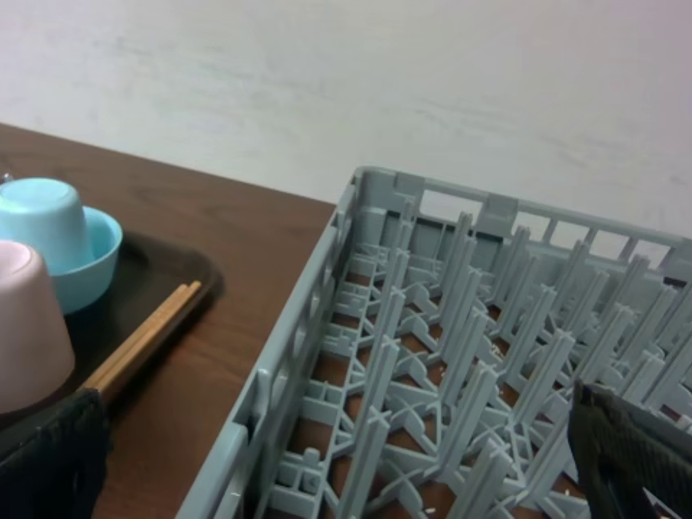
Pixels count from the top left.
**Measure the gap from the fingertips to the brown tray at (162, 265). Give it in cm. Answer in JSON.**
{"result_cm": 37.1}

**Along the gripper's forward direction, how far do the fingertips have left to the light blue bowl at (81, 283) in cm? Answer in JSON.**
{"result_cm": 22.6}

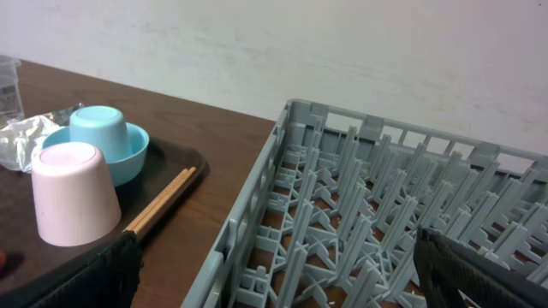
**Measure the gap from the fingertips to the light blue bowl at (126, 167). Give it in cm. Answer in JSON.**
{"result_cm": 30.2}

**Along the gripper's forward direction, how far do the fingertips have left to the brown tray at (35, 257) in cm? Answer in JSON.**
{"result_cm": 11.8}

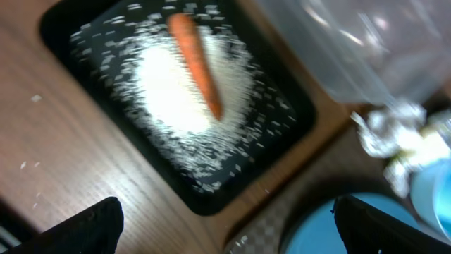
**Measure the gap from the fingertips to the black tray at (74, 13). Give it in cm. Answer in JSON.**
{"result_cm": 27.8}

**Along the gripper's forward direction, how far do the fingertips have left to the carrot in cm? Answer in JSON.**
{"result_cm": 20.2}

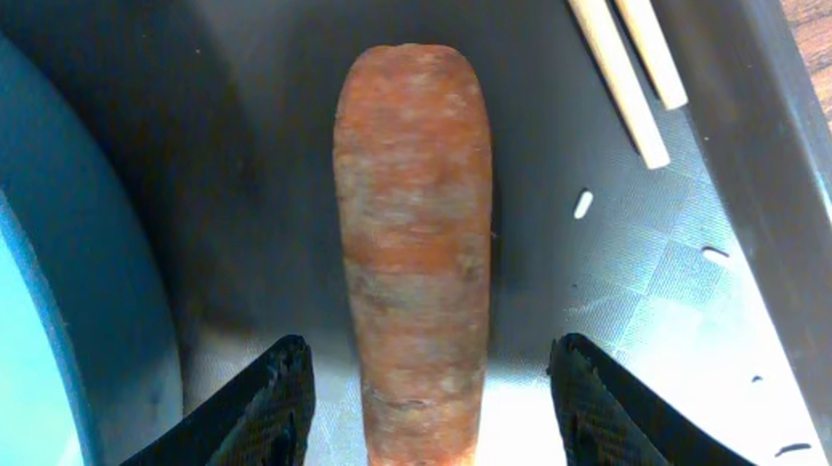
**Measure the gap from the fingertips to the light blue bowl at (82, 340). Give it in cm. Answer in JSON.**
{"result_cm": 5.4}

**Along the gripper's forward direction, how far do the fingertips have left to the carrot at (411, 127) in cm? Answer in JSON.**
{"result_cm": 1.3}

